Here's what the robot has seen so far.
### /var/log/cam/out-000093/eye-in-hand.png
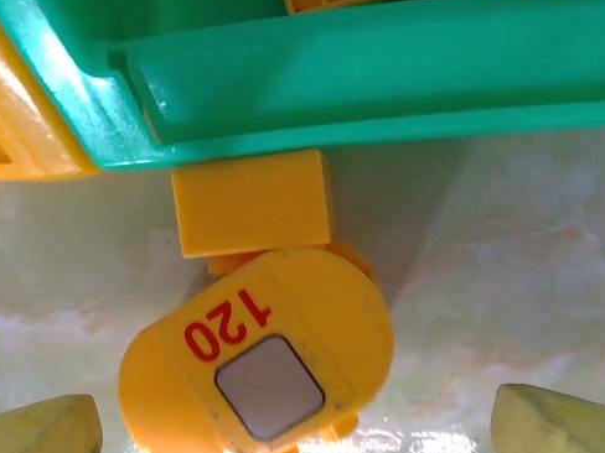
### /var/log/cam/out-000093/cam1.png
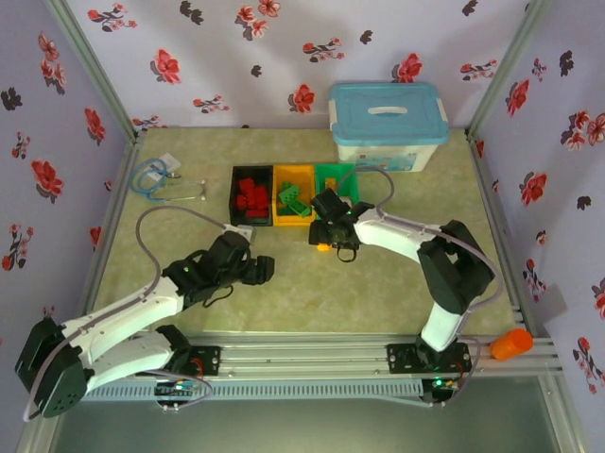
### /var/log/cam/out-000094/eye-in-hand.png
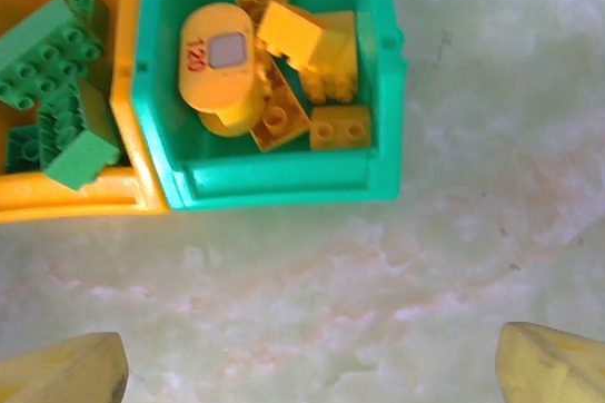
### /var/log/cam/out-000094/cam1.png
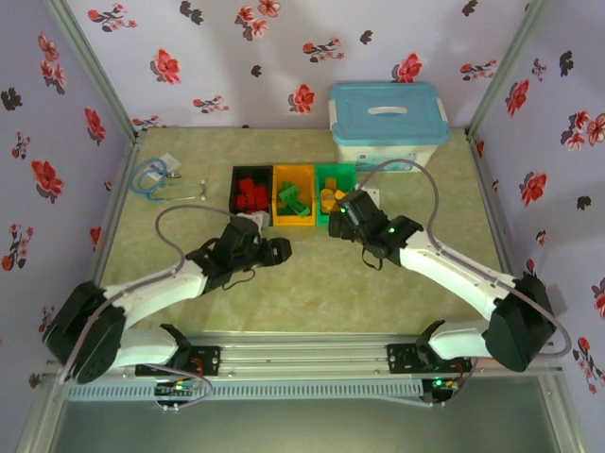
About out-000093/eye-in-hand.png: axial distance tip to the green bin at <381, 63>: 1.9 cm
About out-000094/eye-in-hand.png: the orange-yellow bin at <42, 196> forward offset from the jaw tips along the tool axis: 14.1 cm
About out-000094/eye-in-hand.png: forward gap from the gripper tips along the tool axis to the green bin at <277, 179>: 13.0 cm
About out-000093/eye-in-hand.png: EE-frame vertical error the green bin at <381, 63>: up by 6.2 cm
